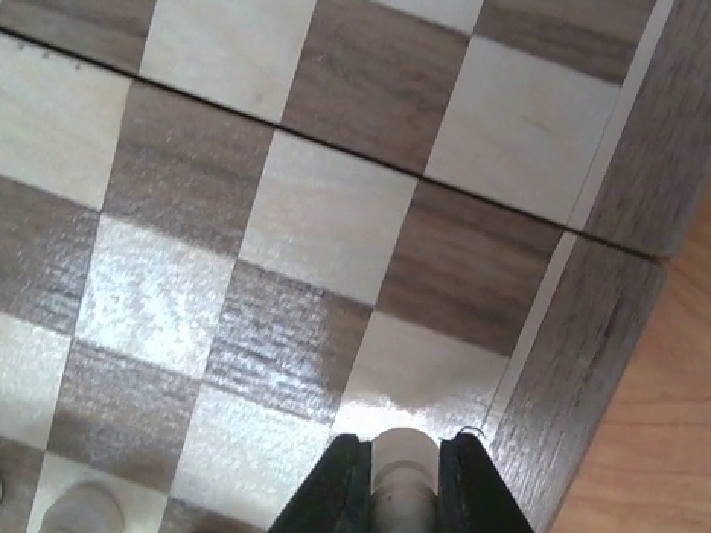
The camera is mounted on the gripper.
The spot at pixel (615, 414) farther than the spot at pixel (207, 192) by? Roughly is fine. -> 1 in
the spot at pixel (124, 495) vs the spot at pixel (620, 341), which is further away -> the spot at pixel (124, 495)
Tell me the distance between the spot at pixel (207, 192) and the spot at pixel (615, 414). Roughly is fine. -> 5 in
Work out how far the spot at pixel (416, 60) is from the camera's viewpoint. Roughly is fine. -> 5 in
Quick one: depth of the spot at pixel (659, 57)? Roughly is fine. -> 4 in
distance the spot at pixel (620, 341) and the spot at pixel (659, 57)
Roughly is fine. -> 2 in
